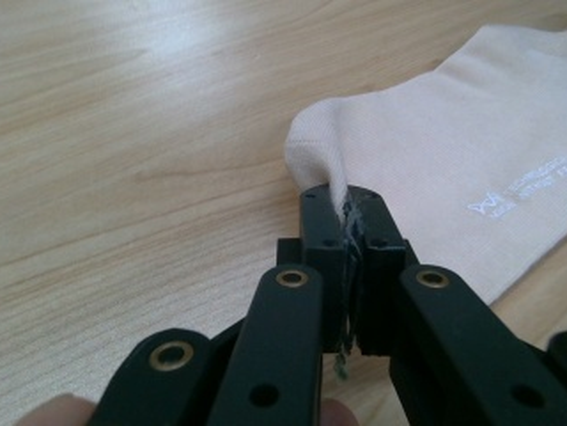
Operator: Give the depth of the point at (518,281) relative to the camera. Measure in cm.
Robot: ~11.9 centimetres
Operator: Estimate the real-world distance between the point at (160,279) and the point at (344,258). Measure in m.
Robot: ~0.060 metres
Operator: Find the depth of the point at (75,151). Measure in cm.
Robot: ~13.3 centimetres
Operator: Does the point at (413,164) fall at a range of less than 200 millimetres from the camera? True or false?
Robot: true
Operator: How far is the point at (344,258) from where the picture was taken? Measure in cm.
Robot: ~8.1 centimetres
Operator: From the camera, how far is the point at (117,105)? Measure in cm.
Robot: ~14.4 centimetres
